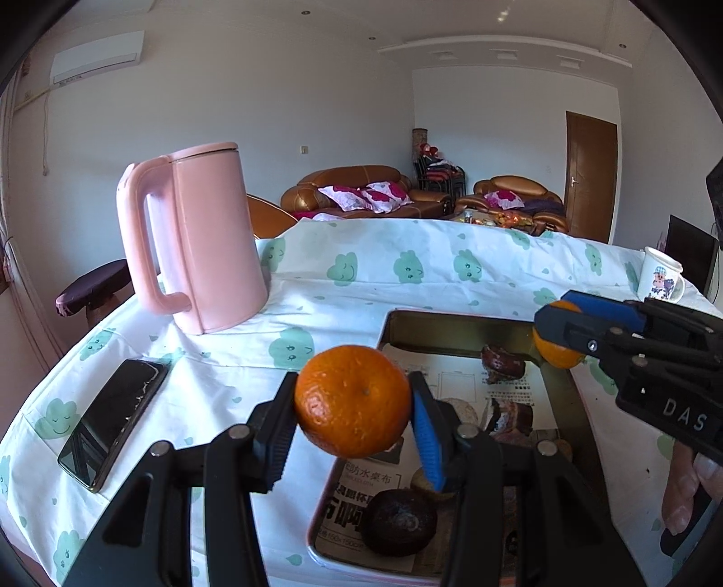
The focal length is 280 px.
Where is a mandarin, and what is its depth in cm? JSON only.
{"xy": [352, 398], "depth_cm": 9.3}
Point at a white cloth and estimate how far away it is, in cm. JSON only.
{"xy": [337, 276], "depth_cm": 40.2}
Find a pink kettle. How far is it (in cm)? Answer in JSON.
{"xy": [194, 190], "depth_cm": 23.4}
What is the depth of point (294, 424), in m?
0.094
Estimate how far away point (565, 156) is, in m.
2.709
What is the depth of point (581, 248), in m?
0.378
